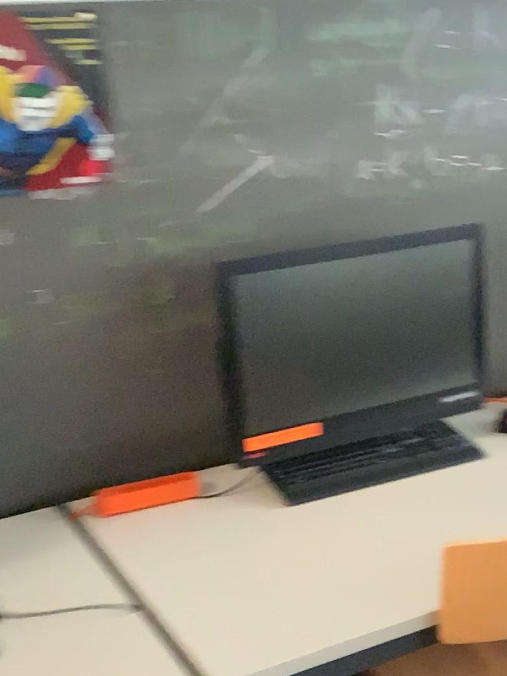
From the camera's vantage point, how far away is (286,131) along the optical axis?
6.74ft

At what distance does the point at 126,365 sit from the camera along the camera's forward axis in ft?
6.63

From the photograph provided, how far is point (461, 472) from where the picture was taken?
2016mm

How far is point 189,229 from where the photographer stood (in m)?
2.01

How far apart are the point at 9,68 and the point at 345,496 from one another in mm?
966

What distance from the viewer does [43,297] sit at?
75.5 inches

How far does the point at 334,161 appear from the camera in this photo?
2120mm

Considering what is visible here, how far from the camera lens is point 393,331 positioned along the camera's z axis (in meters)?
2.02

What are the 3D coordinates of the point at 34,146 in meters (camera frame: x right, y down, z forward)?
(-0.38, -0.33, 1.84)

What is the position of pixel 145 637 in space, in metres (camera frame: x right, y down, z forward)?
(-0.16, 0.44, 1.52)

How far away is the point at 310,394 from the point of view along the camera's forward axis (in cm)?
197

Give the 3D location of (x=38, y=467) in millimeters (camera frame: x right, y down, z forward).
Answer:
(-411, 248, 1987)

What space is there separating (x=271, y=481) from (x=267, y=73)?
0.79 meters

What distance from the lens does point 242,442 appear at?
197 centimetres
